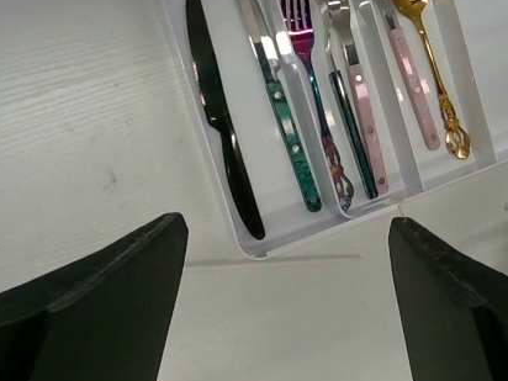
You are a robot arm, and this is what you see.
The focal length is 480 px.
The lateral move that lines the hand up with the white tray at 490,3 is 18 centimetres right.
The range from the camera to the white tray at 490,3 is 47 centimetres.
